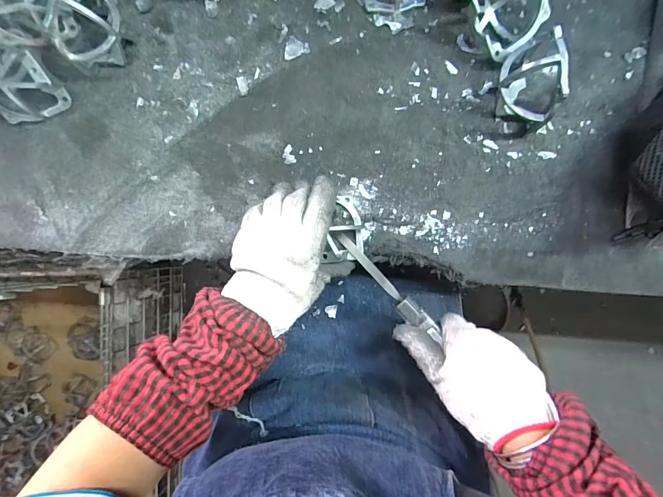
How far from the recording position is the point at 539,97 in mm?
337

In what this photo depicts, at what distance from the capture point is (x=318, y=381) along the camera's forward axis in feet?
1.324

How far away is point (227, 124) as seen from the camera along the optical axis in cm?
41.5

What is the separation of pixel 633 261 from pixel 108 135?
0.602 metres

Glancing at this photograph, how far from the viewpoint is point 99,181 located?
1.382 feet

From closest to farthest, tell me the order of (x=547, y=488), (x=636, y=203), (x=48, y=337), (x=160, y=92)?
(x=547, y=488), (x=636, y=203), (x=160, y=92), (x=48, y=337)

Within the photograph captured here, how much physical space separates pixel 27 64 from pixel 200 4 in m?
0.195

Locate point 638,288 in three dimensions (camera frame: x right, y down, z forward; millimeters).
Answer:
(332, 43, 390)

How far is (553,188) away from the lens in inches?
15.37

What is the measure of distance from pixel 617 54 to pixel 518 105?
0.495 ft

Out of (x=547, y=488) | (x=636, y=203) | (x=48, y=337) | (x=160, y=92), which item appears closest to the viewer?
(x=547, y=488)

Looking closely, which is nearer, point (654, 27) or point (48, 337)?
point (654, 27)

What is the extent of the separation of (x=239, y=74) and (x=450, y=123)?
0.805ft

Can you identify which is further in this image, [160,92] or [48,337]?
[48,337]

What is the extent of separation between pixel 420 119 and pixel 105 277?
0.664m

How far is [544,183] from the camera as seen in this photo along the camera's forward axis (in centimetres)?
39.2

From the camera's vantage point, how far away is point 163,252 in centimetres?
42.4

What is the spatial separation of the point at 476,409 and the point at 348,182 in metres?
0.261

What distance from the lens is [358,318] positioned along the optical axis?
1.526ft

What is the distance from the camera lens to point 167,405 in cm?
30.0

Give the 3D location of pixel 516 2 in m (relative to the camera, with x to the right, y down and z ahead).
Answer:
(0.208, -0.277, 0.404)

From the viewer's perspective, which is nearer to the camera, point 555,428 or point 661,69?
point 555,428

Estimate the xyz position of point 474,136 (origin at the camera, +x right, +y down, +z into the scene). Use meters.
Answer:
(0.157, -0.124, 0.396)
